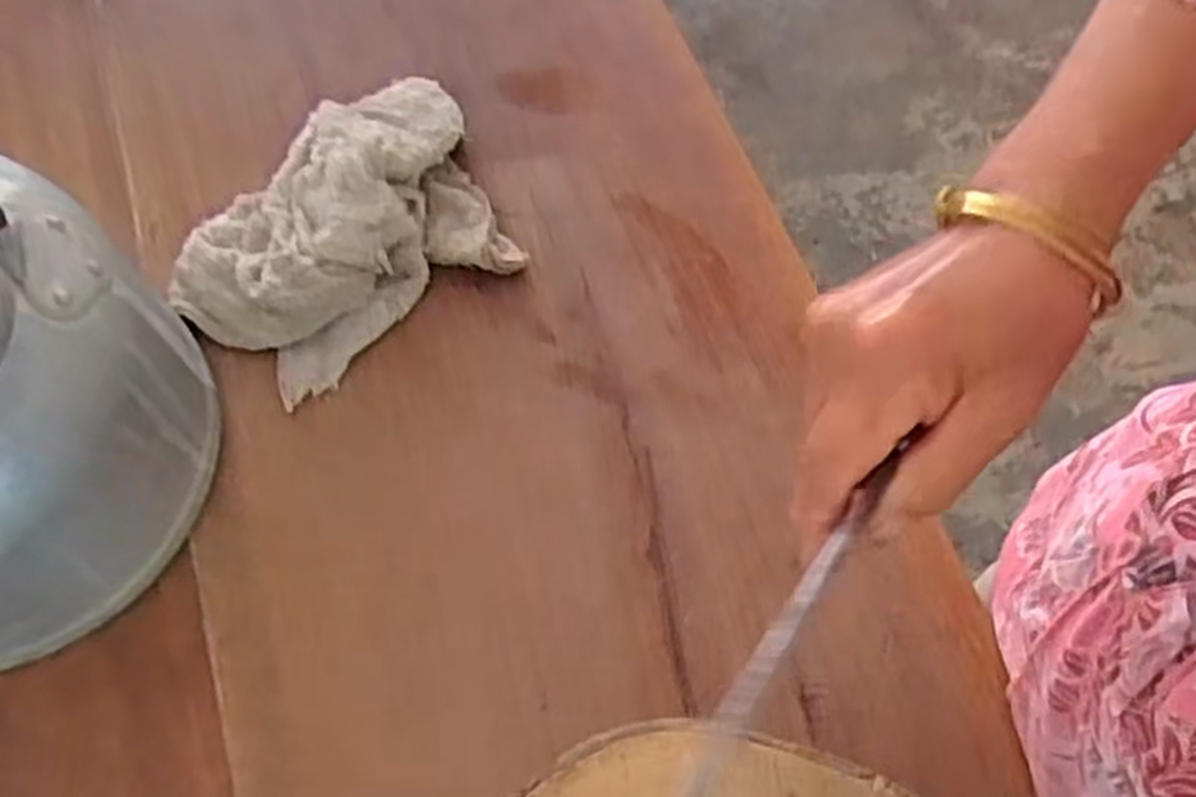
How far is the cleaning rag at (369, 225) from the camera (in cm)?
59.0
